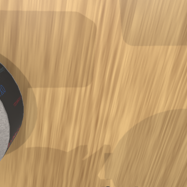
From the viewpoint of this photo, the surface at (42, 146) is 17cm away.
The direct distance between the surface at (134, 183) and the surface at (126, 54) works out to 11cm.
From where the picture was taken, the surface at (177, 70) is about 15cm away.
Measured from the camera, the surface at (34, 31) is 14cm away.
